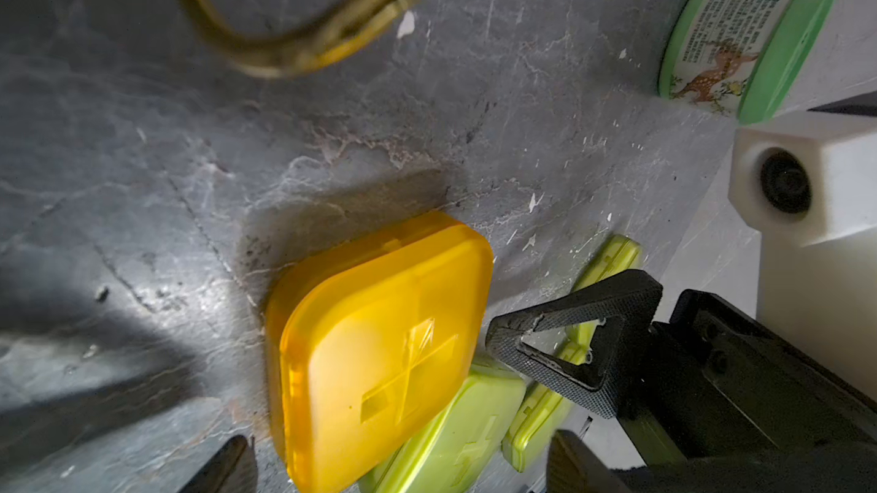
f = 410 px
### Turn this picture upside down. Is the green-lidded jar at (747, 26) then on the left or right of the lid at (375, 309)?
left

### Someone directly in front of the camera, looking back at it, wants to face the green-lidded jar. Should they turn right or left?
left

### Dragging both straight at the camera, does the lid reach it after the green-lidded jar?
no

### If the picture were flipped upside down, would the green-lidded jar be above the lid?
no

